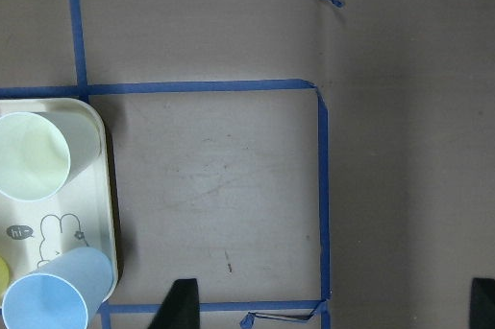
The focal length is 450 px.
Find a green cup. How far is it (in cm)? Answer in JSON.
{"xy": [30, 156], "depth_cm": 44.8}
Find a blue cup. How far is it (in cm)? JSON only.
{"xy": [48, 316], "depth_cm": 43.2}
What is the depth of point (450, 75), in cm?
44.7
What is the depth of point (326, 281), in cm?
48.1
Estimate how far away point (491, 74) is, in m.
0.45
